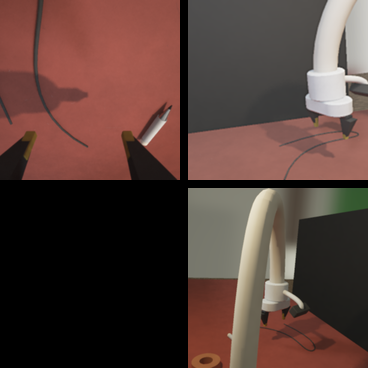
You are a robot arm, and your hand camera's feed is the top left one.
Operator: Which is farther out, the surface at (x=171, y=166) or the marker @ (x=155, y=126)?
A: the surface at (x=171, y=166)
B: the marker @ (x=155, y=126)
Robot: A
Operator: Find the distance between the surface at (x=18, y=94) and the camera.
A: 10.6 centimetres
B: 15.5 centimetres
C: 22.5 centimetres
D: 7.3 centimetres
Robot: B
Operator: What's the depth of the surface at (x=79, y=111) in this frame?
A: 34.3 centimetres
B: 17.2 centimetres
Robot: B
